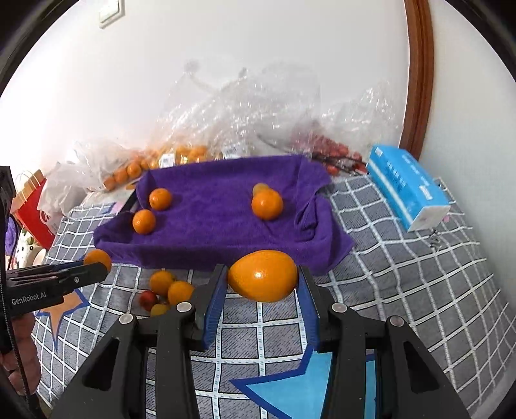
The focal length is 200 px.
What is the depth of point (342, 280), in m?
0.204
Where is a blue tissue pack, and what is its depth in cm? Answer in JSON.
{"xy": [409, 190], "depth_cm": 22.3}
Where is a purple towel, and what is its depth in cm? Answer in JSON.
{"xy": [210, 226], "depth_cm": 28.3}
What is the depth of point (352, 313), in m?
0.071
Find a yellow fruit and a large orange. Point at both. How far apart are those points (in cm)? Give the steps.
Yellow fruit: at (264, 275), depth ≈ 10.6 cm
Large orange: at (267, 202), depth ≈ 26.0 cm
Difference in the image plane ≈ 5.3 cm
Depth difference = 26.0 - 10.6 = 15.4 cm
Distance = √(difference in the image plane² + depth difference²) = √(5.3² + 15.4²) = 16.3 cm
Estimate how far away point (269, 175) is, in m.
0.353
